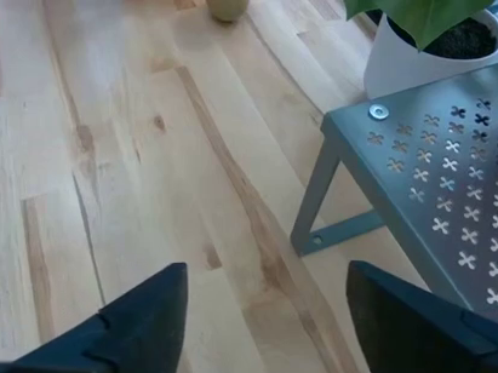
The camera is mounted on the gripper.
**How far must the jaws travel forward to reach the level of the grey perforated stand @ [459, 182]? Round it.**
approximately 7 cm

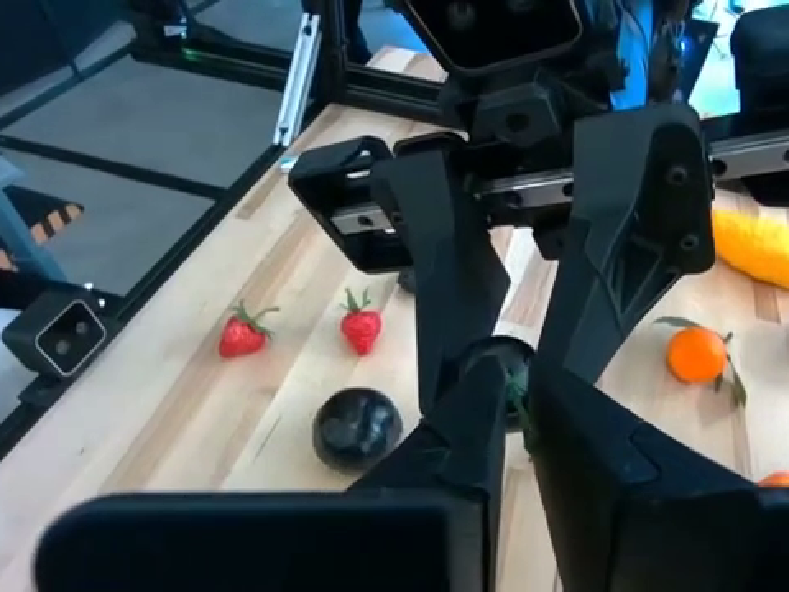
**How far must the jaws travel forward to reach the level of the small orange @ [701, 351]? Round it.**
approximately 28 cm

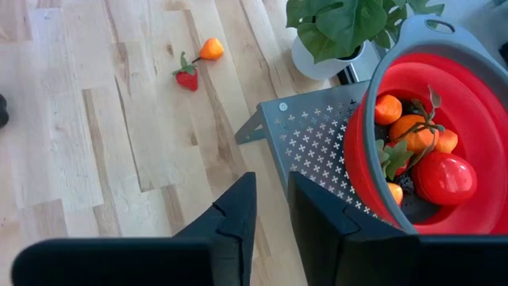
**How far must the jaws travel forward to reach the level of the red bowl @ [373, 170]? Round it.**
approximately 7 cm

